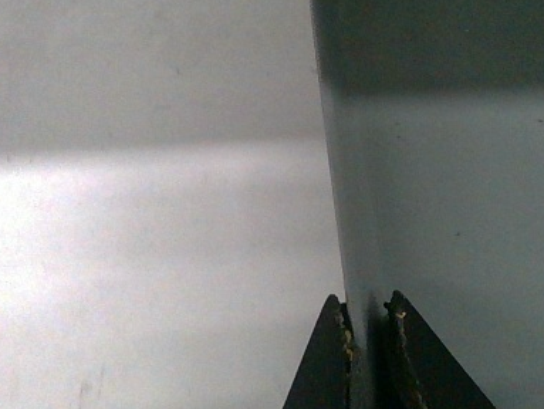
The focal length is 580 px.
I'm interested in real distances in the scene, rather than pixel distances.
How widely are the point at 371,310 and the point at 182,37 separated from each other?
0.502ft

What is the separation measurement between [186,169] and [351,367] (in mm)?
112

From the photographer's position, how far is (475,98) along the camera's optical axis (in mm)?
133

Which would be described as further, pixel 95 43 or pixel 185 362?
pixel 95 43

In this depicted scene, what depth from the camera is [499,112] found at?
0.428 feet

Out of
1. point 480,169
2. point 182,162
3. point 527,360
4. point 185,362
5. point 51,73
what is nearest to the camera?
point 527,360

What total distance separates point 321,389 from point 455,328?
0.04 meters

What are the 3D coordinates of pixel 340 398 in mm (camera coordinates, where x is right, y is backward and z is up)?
(9, -72, -24)

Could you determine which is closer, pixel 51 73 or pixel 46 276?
pixel 46 276

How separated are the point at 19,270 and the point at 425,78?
126mm

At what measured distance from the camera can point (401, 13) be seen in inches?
6.39

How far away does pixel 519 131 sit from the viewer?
0.419ft

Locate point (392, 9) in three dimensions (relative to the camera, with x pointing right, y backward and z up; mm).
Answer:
(35, -164, 57)

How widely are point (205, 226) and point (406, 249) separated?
71mm

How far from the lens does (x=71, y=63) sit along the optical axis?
0.721 feet

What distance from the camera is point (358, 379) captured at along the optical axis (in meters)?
0.08

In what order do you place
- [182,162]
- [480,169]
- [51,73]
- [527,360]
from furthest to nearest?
[51,73], [182,162], [480,169], [527,360]

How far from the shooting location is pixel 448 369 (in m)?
0.08

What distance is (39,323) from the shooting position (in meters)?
0.16

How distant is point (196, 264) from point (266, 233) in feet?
0.09

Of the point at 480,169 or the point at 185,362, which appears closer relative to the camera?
the point at 480,169

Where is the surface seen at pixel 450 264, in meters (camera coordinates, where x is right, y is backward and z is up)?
(0.035, -0.112, -0.012)

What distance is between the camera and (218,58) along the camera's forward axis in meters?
0.20
